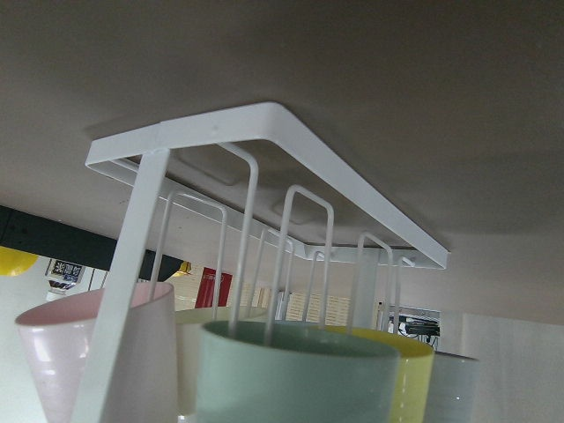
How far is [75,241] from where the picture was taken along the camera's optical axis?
0.56 metres

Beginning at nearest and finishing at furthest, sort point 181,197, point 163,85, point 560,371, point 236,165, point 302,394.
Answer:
point 302,394
point 163,85
point 236,165
point 181,197
point 560,371

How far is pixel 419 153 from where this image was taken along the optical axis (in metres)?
0.17

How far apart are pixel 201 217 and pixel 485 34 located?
281 mm

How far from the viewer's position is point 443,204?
22.0 cm

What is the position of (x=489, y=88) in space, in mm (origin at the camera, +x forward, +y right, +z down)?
(119, 60, -36)

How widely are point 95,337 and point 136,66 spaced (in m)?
0.11

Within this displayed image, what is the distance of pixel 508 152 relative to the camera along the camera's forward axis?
0.502 feet

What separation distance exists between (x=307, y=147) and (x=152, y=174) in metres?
0.07

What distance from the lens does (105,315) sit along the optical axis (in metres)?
0.17

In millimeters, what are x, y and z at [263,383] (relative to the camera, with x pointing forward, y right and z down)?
(125, -6, 52)

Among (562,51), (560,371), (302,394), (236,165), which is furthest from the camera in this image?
(560,371)

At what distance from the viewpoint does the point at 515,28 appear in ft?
0.32

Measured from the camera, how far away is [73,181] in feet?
1.03

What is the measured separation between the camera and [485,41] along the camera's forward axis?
4.02 inches

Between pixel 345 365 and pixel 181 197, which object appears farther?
pixel 181 197

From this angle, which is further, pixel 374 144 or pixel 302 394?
pixel 374 144

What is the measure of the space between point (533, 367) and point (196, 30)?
1317 mm

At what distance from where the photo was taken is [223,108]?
16.1 centimetres

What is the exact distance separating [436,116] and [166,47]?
0.299 feet

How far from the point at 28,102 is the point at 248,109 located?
11.2 cm

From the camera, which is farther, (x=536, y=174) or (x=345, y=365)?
(x=536, y=174)

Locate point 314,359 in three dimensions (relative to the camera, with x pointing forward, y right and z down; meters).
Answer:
(0.124, 0.010, 0.044)
